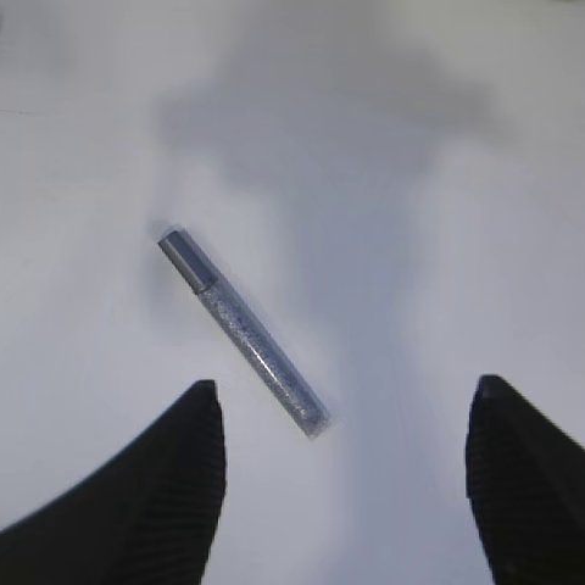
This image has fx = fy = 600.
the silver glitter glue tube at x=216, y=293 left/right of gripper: left
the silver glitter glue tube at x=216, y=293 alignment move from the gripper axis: 61 mm to the left, 62 mm down
